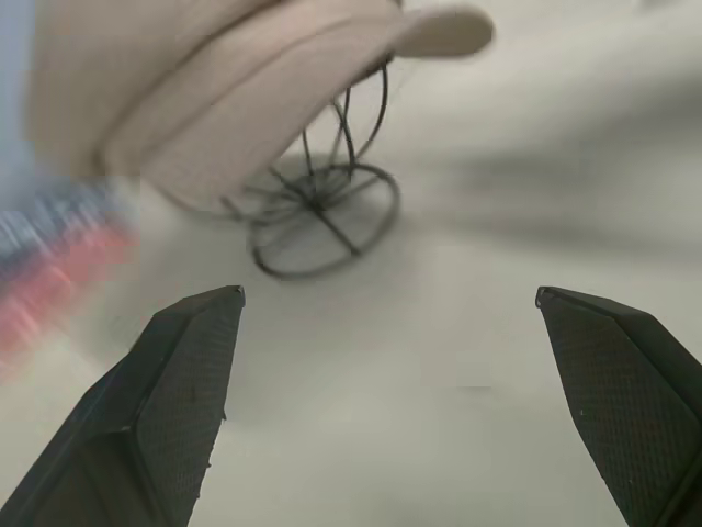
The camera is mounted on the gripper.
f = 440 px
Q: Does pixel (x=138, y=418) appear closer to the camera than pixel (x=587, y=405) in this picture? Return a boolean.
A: True
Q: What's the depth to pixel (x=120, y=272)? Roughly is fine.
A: About 420 mm
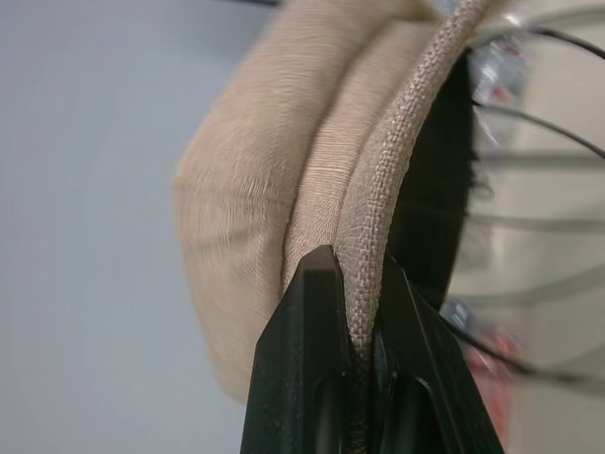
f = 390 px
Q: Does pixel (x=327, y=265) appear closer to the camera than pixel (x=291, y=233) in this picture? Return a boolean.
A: True
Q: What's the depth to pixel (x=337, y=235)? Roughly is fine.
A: About 92 mm
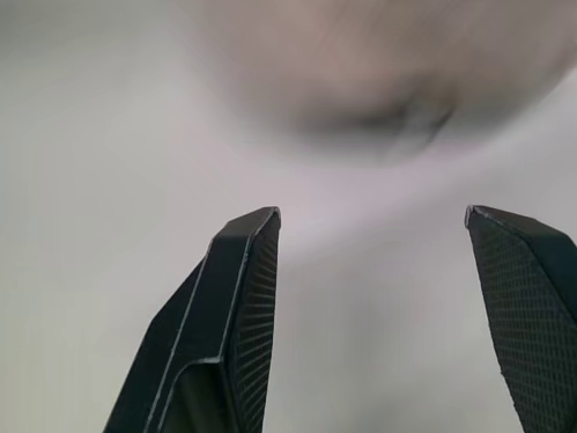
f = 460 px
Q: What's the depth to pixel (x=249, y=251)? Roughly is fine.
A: About 74 mm
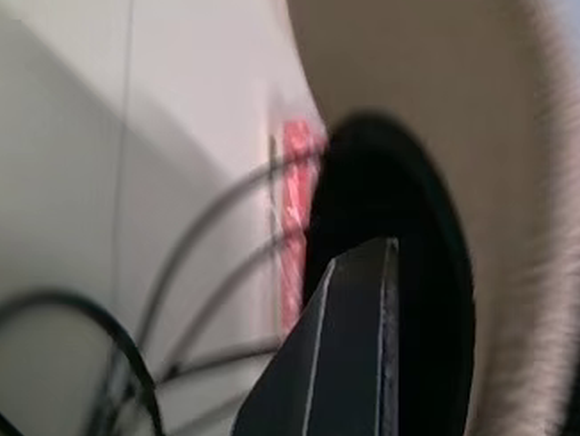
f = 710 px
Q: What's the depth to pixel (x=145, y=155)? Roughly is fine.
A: About 326 mm
